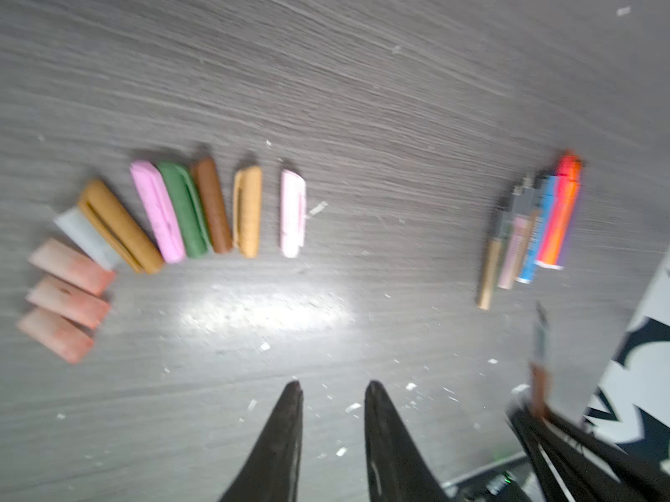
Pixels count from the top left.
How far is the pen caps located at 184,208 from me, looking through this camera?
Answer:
About 17.1 cm
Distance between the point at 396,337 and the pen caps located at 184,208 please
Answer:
About 23.3 cm
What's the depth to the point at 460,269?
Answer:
About 30.6 cm
